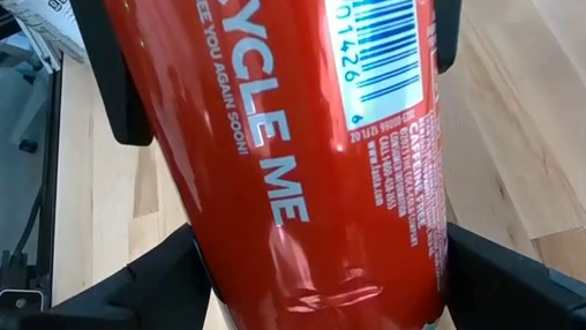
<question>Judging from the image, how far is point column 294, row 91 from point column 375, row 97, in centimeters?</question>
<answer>Roughly 1.4 cm.</answer>
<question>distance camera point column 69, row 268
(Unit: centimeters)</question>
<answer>Roughly 39.4 cm.</answer>
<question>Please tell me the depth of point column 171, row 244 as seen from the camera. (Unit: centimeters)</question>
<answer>Roughly 8.6 cm.</answer>
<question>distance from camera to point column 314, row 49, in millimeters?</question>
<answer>Roughly 59 mm.</answer>
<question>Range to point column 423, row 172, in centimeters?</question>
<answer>Roughly 7.5 cm.</answer>
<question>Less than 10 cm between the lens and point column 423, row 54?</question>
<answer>Yes.</answer>
